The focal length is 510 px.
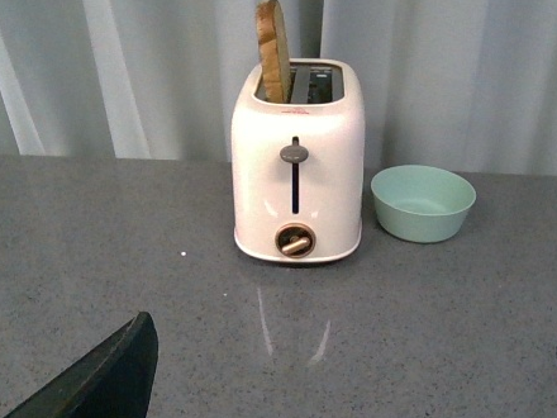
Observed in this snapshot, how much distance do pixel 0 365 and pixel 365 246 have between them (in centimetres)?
36.6

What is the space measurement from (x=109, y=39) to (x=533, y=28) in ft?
1.77

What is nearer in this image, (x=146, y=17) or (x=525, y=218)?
(x=525, y=218)

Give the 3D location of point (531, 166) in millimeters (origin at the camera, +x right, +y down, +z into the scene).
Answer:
(374, -63, 727)

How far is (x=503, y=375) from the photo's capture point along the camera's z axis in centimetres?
39.6

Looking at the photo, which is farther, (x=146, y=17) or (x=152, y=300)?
(x=146, y=17)

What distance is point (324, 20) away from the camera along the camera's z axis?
617 millimetres

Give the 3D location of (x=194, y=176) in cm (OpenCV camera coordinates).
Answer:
(-11.8, -4.5, 72.7)

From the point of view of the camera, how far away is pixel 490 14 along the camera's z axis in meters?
0.60

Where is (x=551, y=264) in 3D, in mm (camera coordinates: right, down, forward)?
(296, 60, 528)

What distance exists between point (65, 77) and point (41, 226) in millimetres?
242

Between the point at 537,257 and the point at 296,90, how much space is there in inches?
12.60

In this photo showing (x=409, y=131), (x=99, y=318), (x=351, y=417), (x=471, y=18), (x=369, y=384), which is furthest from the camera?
(x=409, y=131)

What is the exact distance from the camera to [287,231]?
0.49 metres

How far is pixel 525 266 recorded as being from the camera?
20.70 inches

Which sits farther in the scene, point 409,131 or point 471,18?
point 409,131

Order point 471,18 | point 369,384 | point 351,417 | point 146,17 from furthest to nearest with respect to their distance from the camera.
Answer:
point 146,17 > point 471,18 > point 369,384 > point 351,417

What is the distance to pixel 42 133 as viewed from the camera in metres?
0.76

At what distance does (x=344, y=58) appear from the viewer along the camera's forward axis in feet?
2.15

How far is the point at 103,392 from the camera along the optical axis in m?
0.08

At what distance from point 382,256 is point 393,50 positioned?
0.970 ft

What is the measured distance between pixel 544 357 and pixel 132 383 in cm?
42.0

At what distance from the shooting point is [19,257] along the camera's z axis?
0.56m
